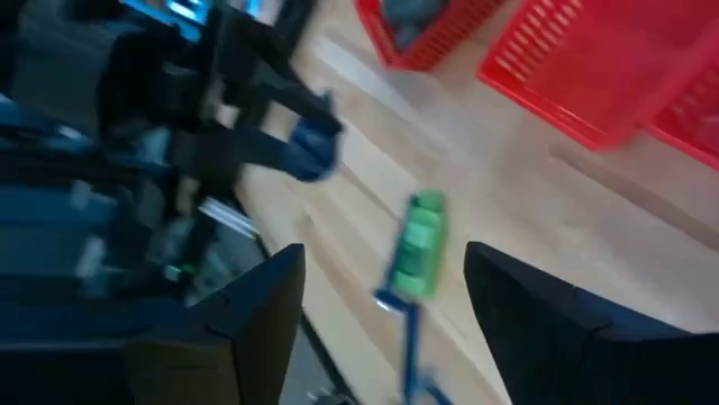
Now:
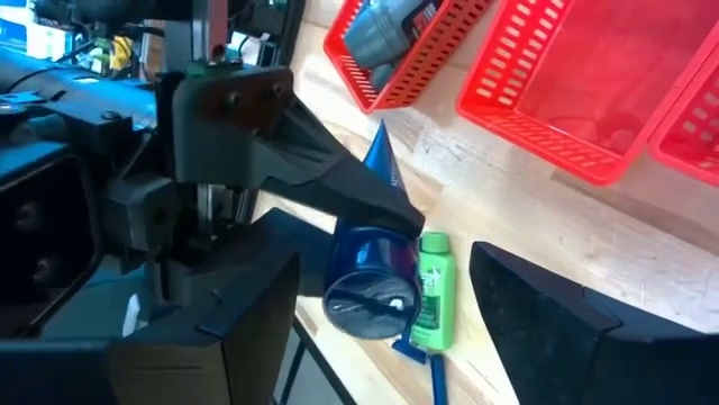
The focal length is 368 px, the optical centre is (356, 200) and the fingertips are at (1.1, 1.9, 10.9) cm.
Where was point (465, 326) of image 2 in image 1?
[445, 279]
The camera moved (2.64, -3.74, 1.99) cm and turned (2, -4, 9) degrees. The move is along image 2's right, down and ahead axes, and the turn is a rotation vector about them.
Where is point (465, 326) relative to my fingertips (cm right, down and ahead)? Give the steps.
In image 1: (445, 279)
Lens distortion: small
Without the rotation = (445, 279) rotated by (-2, 4, -9) degrees = (486, 277)
Shift in y = 277 - 326 = -49 px
Pixels from centre = 277 - 200 = 77 px
Depth = (focal length * move down - pixels from centre * move ahead) / shift = (368 * (-3.74) - 77 * 1.99) / (-49) = (-1376.32 - 153.23) / (-49) = -1529.55 / (-49) = 31.2 cm
Right of the camera = (x - centre x) * depth / focal length = (465 - 356) * 31.2 / 368 = 9.2 cm
Down from the camera = (y - centre y) * depth / focal length = (326 - 200) * 31.2 / 368 = 10.7 cm
Offset = (right, down, depth) - fingertips = (9.2, 10.7, 31.2) - (1.1, 1.9, 10.9) = (8.1, 8.8, 20.3) cm
Is that point where the fingertips would close? no
